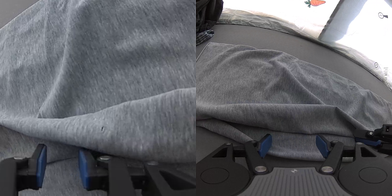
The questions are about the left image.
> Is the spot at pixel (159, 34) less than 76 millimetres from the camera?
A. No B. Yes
A
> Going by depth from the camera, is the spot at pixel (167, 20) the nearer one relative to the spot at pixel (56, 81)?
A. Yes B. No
A
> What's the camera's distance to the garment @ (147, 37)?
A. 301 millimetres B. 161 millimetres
B
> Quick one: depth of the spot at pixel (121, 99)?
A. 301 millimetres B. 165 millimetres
B
